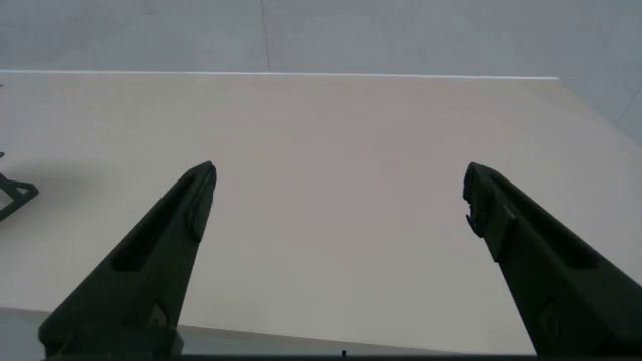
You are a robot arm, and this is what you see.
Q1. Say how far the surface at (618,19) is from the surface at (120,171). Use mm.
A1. approx. 917 millimetres

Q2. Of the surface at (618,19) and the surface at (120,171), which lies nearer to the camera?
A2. the surface at (120,171)

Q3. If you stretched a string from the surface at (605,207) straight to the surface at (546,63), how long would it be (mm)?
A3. approx. 449 millimetres

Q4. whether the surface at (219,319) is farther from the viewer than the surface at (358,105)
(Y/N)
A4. N

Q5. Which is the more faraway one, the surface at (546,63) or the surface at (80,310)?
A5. the surface at (546,63)

